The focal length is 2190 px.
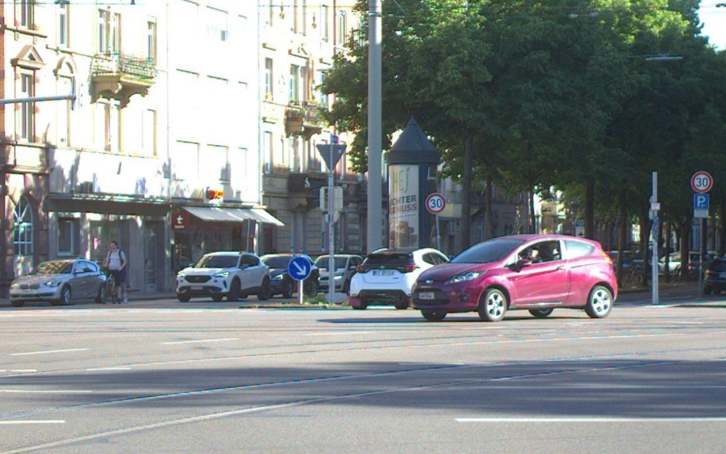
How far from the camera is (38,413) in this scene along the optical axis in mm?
17464

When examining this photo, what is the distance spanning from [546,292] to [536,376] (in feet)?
50.2

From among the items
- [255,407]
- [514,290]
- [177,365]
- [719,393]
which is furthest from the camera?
[514,290]

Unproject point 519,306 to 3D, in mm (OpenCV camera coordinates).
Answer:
(2614, 1311, 36511)

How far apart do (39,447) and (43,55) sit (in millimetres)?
60546

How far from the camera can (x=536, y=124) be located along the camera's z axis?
68468mm

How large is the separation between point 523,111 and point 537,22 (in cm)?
748

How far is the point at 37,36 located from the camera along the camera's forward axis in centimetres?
7452

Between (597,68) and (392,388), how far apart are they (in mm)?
51485

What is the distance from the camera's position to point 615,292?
3793 centimetres

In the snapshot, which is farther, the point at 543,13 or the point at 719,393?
the point at 543,13

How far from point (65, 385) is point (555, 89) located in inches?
1953

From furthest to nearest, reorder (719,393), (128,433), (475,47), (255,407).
1. (475,47)
2. (719,393)
3. (255,407)
4. (128,433)

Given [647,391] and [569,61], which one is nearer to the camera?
[647,391]

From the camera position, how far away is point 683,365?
23.6m

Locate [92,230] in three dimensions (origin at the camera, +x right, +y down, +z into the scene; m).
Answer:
(-9.79, 0.11, 79.31)

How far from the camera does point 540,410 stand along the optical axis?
58.9 ft

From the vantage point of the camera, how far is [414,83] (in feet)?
225

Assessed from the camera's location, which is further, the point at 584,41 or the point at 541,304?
the point at 584,41

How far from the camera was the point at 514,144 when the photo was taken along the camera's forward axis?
74589 mm

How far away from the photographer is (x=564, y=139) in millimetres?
74562

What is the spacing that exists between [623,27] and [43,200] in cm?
2128

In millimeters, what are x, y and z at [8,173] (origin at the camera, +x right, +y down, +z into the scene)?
(-11789, -1777, 72826)
